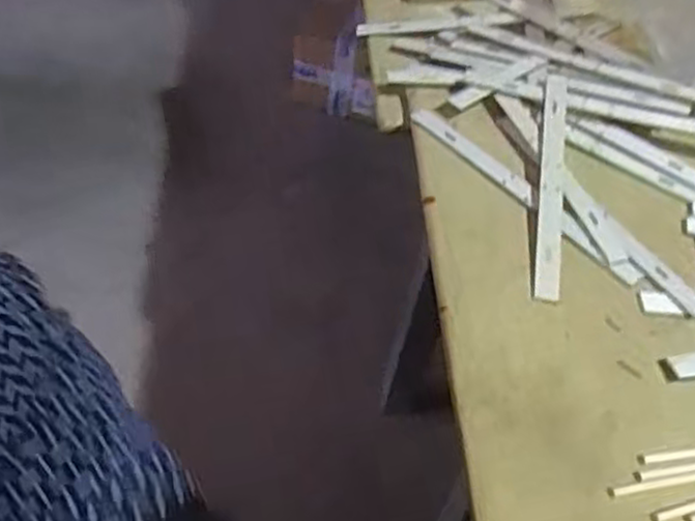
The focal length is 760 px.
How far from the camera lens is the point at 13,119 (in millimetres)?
1578

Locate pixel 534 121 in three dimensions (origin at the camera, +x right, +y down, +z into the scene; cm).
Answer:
(13.6, -10.1, 55.6)

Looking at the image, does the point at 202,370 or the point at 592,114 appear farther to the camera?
the point at 202,370

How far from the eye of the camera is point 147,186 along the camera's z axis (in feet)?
4.71

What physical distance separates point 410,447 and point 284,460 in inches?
7.73

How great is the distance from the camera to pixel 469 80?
57.5 cm

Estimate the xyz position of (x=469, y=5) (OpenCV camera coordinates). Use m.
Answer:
(0.109, -0.227, 0.671)

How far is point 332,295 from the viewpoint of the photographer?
1.31 m

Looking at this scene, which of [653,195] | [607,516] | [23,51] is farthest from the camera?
[23,51]

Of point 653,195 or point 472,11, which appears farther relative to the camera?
point 472,11

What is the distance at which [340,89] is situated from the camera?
1.53m

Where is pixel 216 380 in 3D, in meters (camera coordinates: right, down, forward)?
(-0.216, 0.198, 1.256)

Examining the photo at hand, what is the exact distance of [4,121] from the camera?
158.2 cm

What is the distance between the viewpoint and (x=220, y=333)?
4.262 ft

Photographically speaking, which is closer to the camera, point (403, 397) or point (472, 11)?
point (472, 11)

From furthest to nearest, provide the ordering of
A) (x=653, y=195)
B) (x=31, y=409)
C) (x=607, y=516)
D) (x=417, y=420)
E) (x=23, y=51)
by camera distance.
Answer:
1. (x=23, y=51)
2. (x=417, y=420)
3. (x=653, y=195)
4. (x=607, y=516)
5. (x=31, y=409)

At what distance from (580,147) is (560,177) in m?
0.04

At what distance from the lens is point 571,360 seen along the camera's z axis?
0.45 metres

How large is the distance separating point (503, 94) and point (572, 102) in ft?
0.17

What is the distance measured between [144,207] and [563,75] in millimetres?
1010

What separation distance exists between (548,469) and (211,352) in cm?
94.1

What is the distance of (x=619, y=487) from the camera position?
40.0 cm

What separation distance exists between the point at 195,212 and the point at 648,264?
1024 mm
